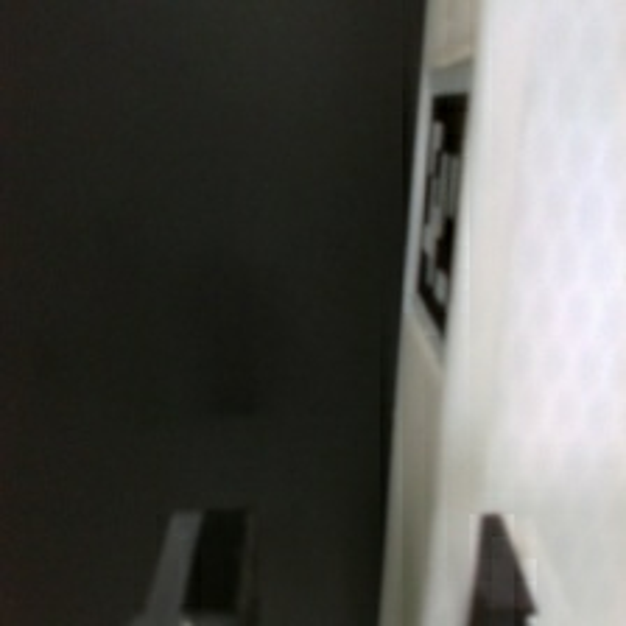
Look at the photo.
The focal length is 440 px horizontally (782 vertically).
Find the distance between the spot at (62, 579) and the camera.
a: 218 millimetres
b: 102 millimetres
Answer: b
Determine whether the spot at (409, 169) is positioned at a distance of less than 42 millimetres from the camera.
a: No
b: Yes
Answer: a
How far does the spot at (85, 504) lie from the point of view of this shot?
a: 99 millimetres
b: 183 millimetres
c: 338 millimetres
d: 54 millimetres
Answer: a
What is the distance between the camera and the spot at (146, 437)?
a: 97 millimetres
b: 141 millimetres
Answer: a
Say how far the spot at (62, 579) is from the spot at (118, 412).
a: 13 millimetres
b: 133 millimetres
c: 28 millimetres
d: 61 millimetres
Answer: c
